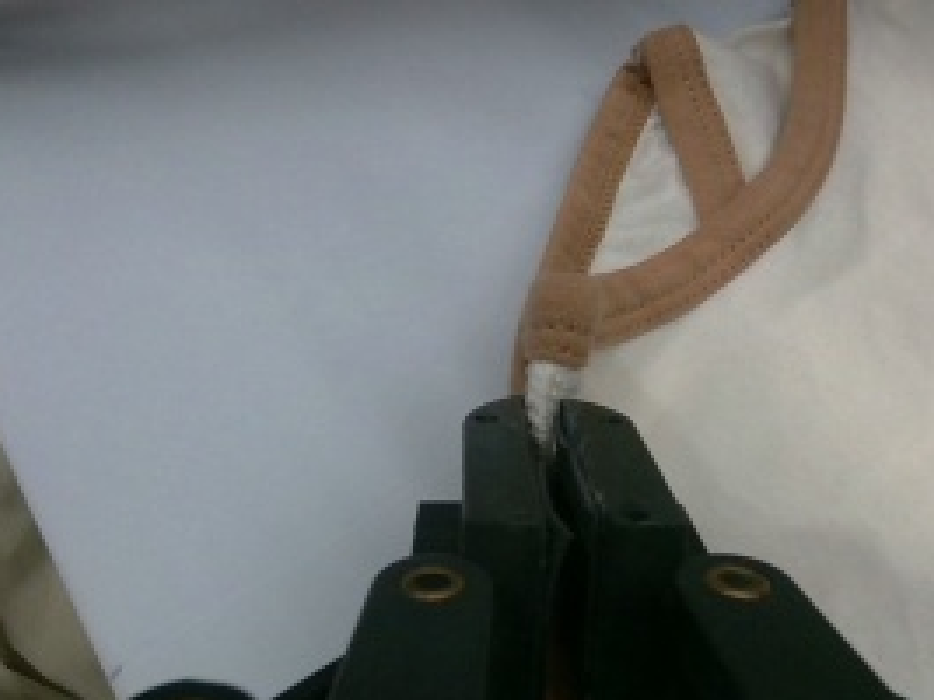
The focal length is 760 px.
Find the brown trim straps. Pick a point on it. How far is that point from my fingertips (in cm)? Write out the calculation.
Where the fingertips would meet: pixel (537, 463), depth: about 11.2 cm
Brown trim straps: pixel (715, 225), depth: about 15.3 cm
Ahead = object depth - fingertip depth = 15.3 - 11.2 = 4.1 cm
Right of the fingertips: about 3.9 cm
Down from the fingertips: about -4.5 cm
Straight-line distance = sqrt(ahead^2 + right^2 + down^2) = sqrt(4.1^2 + 3.9^2 + (-4.5)^2) = 7.2 cm
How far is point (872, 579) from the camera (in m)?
0.125
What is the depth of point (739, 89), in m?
0.173
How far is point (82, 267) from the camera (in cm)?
15.5
